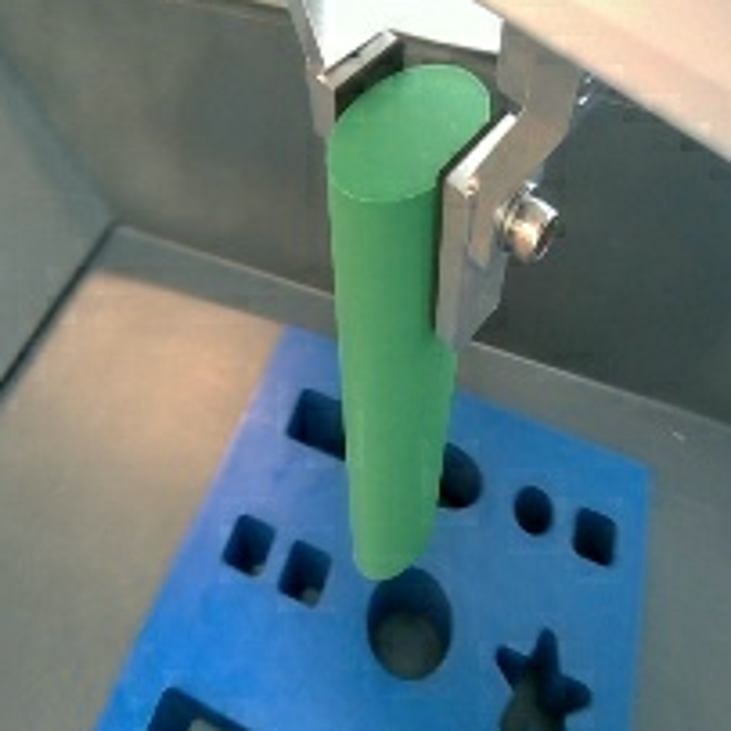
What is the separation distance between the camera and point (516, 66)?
0.103 m

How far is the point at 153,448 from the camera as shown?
1.256 ft

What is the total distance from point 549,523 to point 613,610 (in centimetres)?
4.7

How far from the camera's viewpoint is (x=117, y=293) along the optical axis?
0.451 metres

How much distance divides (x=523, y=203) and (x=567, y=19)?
34 millimetres

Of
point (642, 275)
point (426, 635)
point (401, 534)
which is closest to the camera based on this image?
point (401, 534)

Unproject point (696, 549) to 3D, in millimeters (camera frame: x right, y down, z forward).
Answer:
(208, 86, 341)

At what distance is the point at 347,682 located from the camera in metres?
0.263

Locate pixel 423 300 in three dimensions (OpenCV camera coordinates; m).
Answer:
(0.013, -0.011, 0.130)

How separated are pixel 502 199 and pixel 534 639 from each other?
212 mm

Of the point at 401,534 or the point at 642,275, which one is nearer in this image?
the point at 401,534

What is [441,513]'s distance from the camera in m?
0.303

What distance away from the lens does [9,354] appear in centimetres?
41.4

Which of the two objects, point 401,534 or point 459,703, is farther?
point 459,703

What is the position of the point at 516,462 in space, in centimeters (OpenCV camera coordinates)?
(8.6, 4.2, 31.6)

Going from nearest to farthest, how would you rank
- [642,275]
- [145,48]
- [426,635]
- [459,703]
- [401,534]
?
[401,534] < [459,703] < [426,635] < [642,275] < [145,48]

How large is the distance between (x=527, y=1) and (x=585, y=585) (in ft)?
0.831

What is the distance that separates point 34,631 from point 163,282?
21.2 centimetres

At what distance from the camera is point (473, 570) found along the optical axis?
0.941 feet

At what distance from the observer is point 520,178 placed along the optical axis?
106 mm

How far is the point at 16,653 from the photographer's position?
32.0 centimetres

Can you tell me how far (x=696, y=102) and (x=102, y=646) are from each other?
0.348 meters

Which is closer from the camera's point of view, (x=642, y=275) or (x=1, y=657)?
(x=1, y=657)
